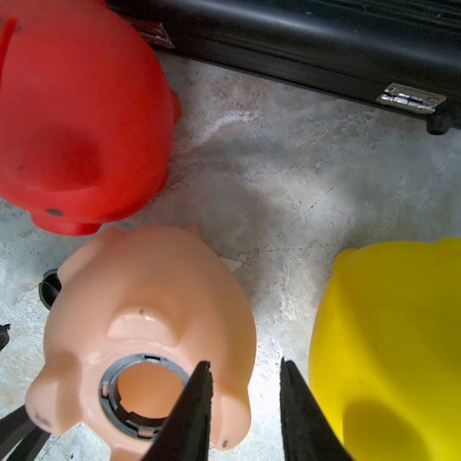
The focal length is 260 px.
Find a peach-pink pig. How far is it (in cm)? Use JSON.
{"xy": [143, 303], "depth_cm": 10.7}
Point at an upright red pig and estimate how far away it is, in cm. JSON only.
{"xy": [55, 119], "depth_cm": 11.2}
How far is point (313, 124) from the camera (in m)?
0.189
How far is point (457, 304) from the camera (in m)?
0.101
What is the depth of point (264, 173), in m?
0.196
